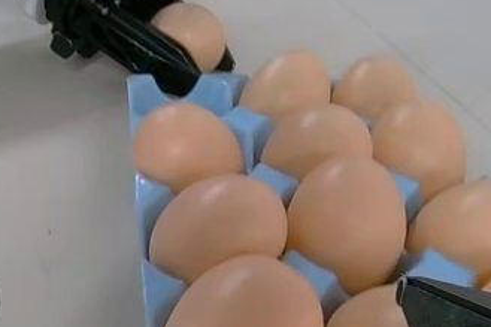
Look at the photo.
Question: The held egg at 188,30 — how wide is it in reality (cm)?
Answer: 3.8cm.

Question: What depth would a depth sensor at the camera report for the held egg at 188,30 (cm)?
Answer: 31.1cm.

